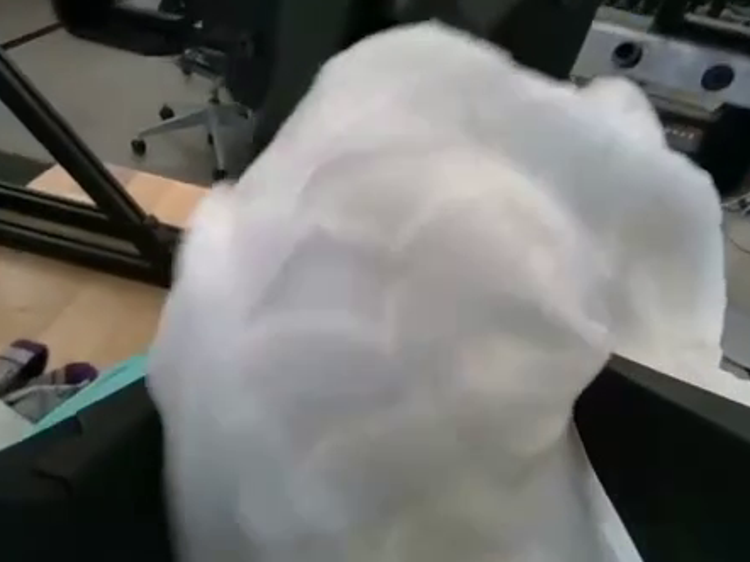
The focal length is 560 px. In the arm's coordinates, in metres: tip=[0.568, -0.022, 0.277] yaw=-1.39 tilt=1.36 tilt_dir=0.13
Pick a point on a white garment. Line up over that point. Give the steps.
White garment: pixel (458, 240)
Going straight down, the gripper lands at: (400, 378)
Error right in the picture ≈ -0.004 m
Error up in the picture ≈ -0.019 m, after correcting for the viewing angle (in raw pixels, the point is above the landing spot)
Picture right, in the arm's axes = (cos(yaw), sin(yaw)) = (cos(-1.39), sin(-1.39)) = (0.180, -0.984)
Picture up, in the arm's axes = (-sin(yaw), cos(yaw)) = (0.984, 0.180)
Move = error right × picture right + error up × picture up = -0.004 × (0.180, -0.984) + (-0.019) × (0.984, 0.180) = (-0.019, 0.001) m
Target = tip + move = (0.568, -0.022) + (-0.019, 0.001) = (0.549, -0.021) m
Length of the move = √((-0.019)² + 0.001²) = 0.019 m
Lined up to begin with (within 0.02 m)? 0.019 < 0.02, so yes
